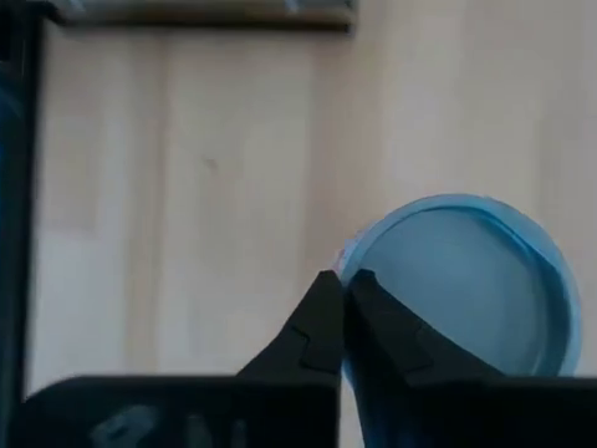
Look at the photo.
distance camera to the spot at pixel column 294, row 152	0.264 m
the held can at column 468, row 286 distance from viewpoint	0.112 m
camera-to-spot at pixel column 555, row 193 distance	0.245 m
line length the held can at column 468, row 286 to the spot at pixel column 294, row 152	0.172 m
